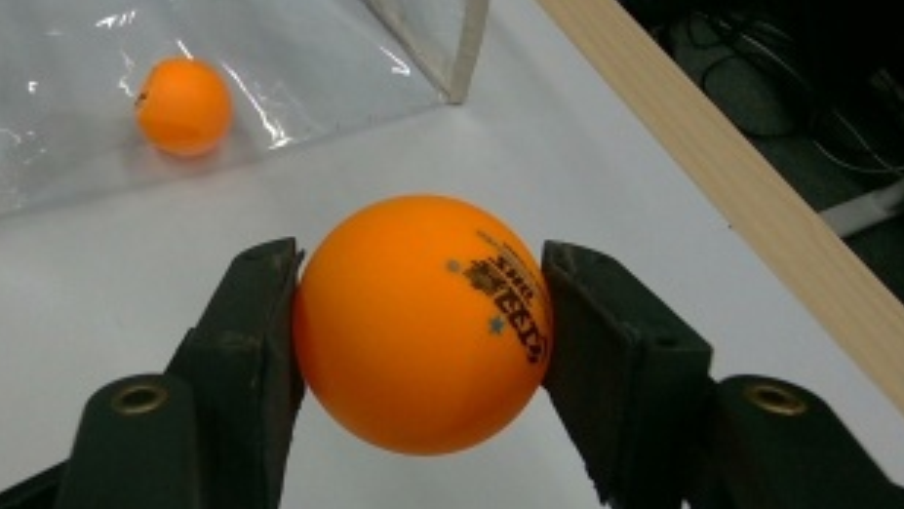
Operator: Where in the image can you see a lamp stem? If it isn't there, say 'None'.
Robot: None
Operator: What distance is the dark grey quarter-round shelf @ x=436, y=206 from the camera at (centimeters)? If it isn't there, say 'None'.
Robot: None
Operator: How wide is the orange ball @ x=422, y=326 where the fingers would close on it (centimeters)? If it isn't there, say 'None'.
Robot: ~3.7 cm
